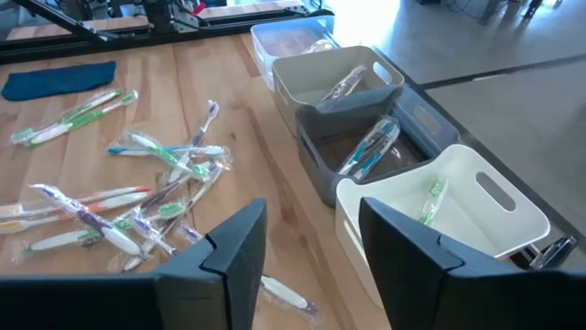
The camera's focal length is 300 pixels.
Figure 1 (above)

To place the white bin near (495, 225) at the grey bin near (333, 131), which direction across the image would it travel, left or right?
Left
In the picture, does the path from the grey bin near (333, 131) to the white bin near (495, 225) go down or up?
Down
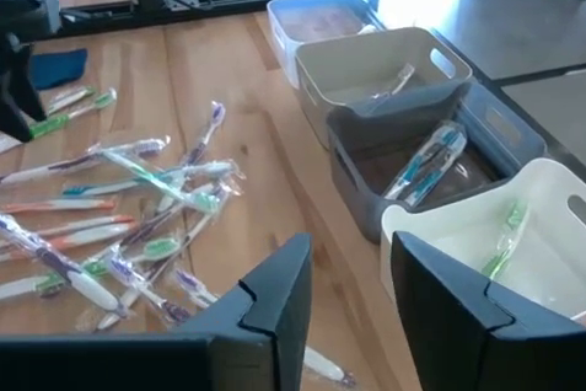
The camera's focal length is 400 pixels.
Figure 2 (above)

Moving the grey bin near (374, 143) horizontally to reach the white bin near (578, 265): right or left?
Right
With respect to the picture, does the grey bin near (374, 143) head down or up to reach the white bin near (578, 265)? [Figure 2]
Down
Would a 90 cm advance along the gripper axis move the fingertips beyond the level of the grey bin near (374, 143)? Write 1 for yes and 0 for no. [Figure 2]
1
